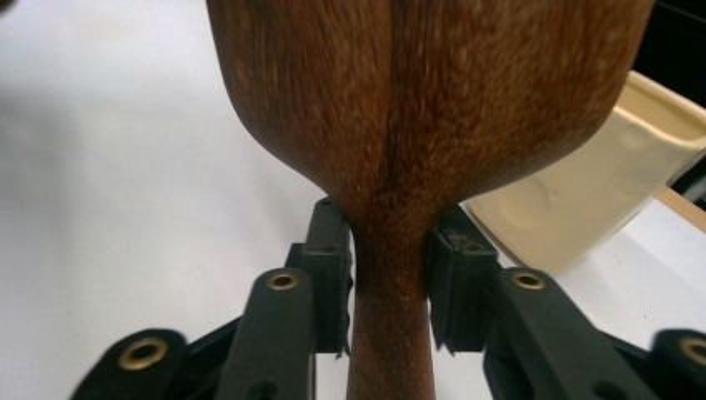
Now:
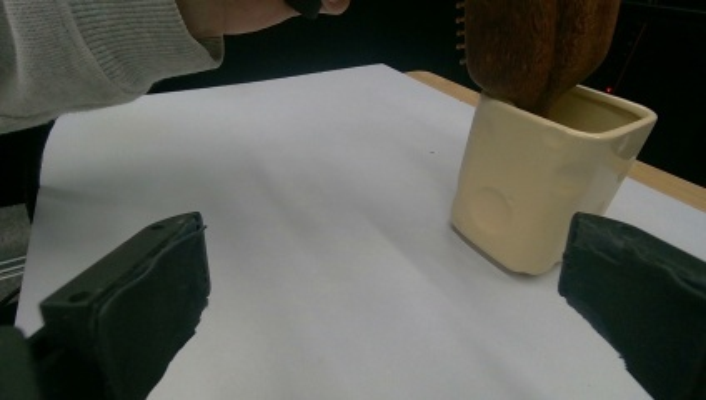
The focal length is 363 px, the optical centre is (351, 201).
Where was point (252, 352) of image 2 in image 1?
hidden
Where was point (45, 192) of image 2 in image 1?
out of view
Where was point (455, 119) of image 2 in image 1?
hidden
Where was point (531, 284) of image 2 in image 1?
hidden
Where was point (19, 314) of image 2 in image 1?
out of view
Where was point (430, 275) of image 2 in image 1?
hidden
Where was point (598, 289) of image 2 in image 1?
on the gripper
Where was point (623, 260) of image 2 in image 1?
on the gripper
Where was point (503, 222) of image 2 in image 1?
[537, 216]
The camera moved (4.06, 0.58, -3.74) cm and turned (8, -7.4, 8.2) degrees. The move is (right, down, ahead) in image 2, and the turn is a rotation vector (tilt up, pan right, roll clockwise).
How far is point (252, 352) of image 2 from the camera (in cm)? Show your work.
Same point in image 1: hidden, so can't triangulate
Depth by eye ~ 19.6 cm
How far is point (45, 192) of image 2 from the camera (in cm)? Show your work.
Same point in image 1: out of view, so can't triangulate
Depth by eye ~ 30.3 cm
